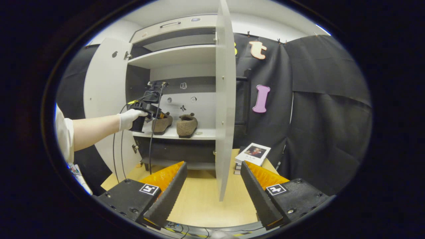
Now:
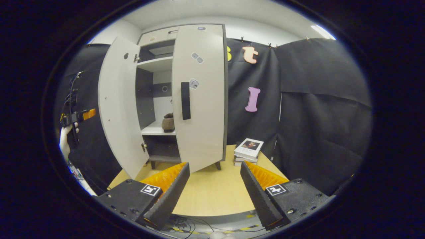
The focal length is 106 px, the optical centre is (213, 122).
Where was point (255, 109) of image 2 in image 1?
[263, 109]
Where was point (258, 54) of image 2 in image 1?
[267, 49]
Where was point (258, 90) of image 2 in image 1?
[267, 88]
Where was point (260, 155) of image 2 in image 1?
[265, 164]
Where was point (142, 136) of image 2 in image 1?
[134, 137]
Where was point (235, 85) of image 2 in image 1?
[242, 83]
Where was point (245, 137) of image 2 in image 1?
[250, 142]
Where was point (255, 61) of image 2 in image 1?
[263, 56]
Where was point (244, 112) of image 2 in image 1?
[252, 113]
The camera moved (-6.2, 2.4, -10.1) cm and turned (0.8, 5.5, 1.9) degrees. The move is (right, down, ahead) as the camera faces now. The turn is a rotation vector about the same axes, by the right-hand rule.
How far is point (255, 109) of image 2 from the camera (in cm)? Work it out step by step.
In image 1: (263, 109)
Lens distortion: too large to triangulate
Depth ≈ 108.0 cm
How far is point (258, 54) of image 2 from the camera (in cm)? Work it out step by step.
In image 1: (267, 49)
Lens distortion: too large to triangulate
Depth ≈ 91.7 cm
